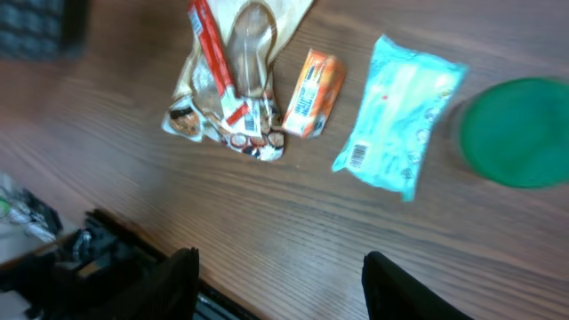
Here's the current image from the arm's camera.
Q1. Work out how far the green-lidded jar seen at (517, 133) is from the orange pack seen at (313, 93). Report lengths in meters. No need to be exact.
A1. 0.14 m.

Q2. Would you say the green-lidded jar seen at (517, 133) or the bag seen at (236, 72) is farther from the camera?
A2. The bag.

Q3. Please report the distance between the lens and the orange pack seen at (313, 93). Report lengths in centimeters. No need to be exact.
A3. 25 cm.

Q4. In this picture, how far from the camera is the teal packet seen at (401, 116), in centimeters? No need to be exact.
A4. 25 cm.

